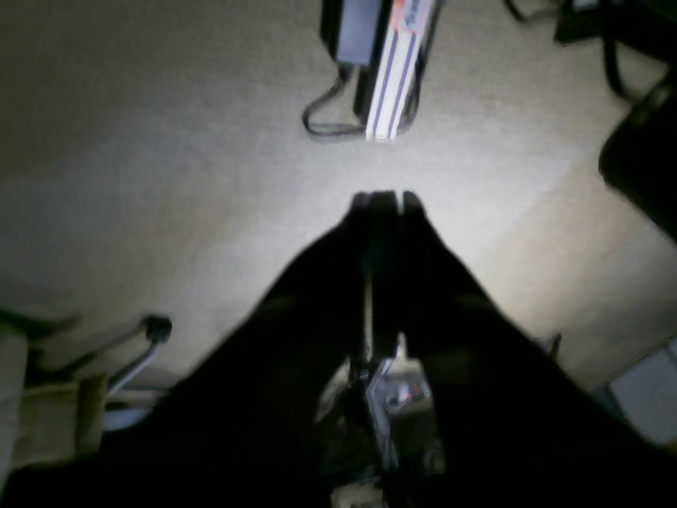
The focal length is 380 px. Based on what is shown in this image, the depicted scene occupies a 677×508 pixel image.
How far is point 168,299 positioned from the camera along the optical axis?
3.480 ft

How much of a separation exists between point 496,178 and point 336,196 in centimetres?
40.2

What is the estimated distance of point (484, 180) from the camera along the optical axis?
3.018ft

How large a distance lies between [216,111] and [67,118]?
23.0cm

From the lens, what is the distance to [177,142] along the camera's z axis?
73.6 centimetres

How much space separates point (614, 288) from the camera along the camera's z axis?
142.9cm

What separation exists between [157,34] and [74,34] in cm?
10.9

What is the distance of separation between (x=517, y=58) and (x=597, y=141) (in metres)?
0.348

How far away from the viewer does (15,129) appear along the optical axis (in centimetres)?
68.2

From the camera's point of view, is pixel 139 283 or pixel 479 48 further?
pixel 139 283

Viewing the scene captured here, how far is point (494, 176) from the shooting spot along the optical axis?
2.991ft

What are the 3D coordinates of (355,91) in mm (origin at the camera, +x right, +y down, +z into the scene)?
(34, -297, 705)

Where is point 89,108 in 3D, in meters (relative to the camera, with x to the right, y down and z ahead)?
(-0.397, -0.235, 0.672)

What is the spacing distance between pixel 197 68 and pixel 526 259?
3.450 ft

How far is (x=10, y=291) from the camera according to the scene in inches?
37.42

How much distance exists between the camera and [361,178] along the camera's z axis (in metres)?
0.860

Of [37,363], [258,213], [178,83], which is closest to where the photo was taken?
[178,83]

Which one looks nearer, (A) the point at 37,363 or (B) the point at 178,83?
(B) the point at 178,83

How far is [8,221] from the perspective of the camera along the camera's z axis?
812mm

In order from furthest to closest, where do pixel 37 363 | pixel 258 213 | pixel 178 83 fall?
pixel 37 363 > pixel 258 213 > pixel 178 83

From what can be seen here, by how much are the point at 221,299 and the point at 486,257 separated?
2.580 feet

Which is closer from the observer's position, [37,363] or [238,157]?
[238,157]

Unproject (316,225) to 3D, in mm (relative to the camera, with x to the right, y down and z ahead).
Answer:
(-50, -69, 946)
